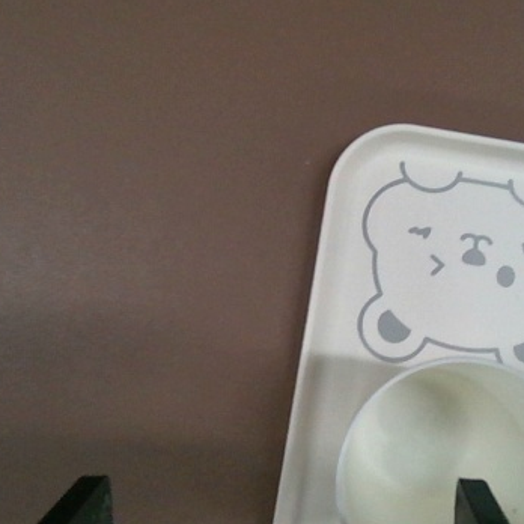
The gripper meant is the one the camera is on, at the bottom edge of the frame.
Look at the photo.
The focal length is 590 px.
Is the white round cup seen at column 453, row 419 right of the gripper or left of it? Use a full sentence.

From the hand's current position, the white round cup is to the right.

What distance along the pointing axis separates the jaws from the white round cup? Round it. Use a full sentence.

The gripper's remaining advance to be level with the white round cup is 9cm.

